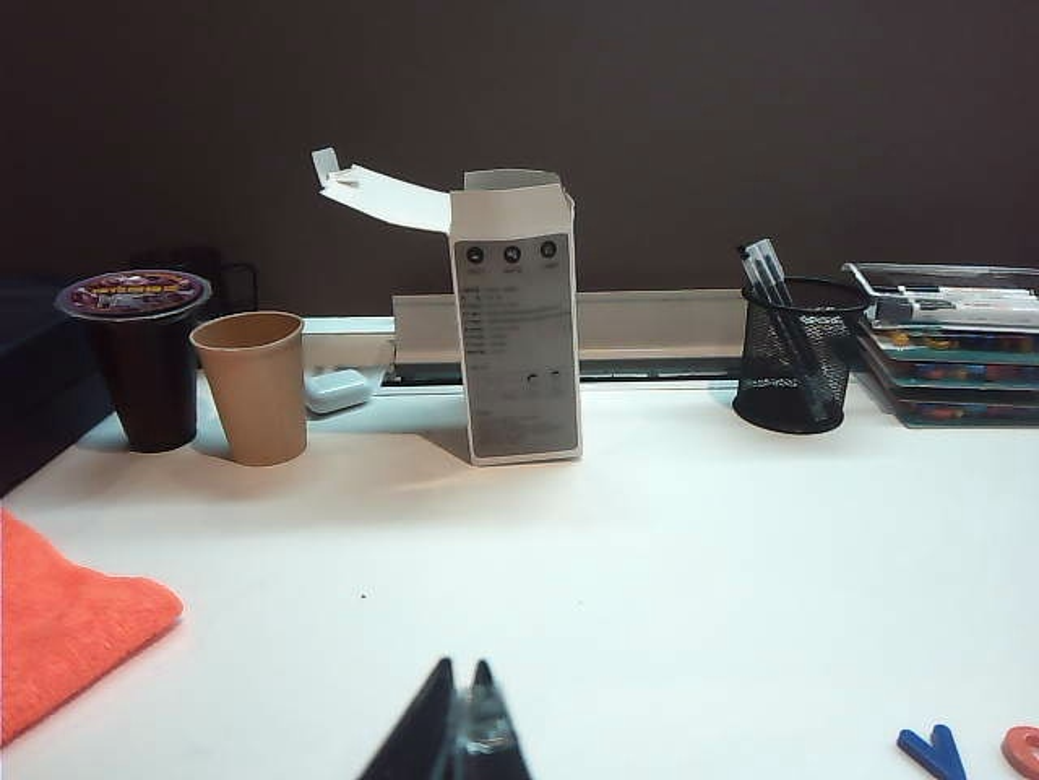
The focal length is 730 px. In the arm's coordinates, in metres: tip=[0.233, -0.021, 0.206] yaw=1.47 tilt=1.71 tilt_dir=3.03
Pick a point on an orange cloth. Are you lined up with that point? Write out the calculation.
Orange cloth: pixel (77, 621)
Where the gripper would land if lowered vertically: below the picture
Error right in the picture: about -0.221 m
Error up in the picture: about 0.219 m
Picture right, in the arm's axes = (cos(yaw), sin(yaw)) = (cos(1.47), sin(1.47)) = (0.101, 0.995)
Picture up, in the arm's axes = (-sin(yaw), cos(yaw)) = (-0.995, 0.101)
Move = error right * picture right + error up * picture up = -0.221 * (0.101, 0.995) + 0.219 * (-0.995, 0.101) = (-0.240, -0.198) m
Target = tip + move = (0.233, -0.021) + (-0.240, -0.198) = (-0.007, -0.219) m
Length of the move = sqrt((-0.240)^2 + (-0.198)^2) = 0.311 m
Lined up (within 0.02 m)? 0.311 >= 0.02, so no
